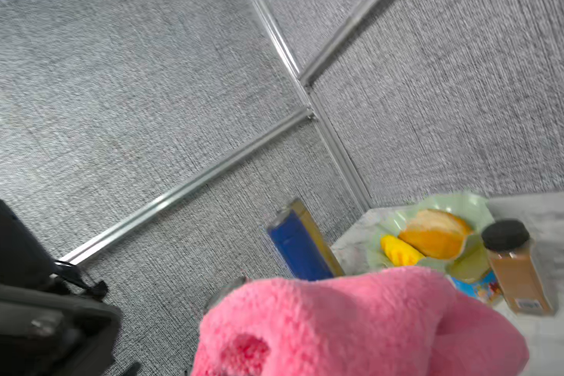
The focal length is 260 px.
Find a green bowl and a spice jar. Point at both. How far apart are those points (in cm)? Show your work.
Green bowl: at (465, 204), depth: about 49.0 cm
Spice jar: at (506, 238), depth: about 28.7 cm
Difference across the image: about 9.5 cm
Depth difference = 49.0 - 28.7 = 20.3 cm
Distance = sqrt(difference across the image^2 + depth difference^2) = sqrt(9.5^2 + 20.3^2) = 22.4 cm
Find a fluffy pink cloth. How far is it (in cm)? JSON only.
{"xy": [339, 340], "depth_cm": 6.0}
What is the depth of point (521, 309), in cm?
31.8
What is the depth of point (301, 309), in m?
0.063
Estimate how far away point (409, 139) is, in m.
0.692
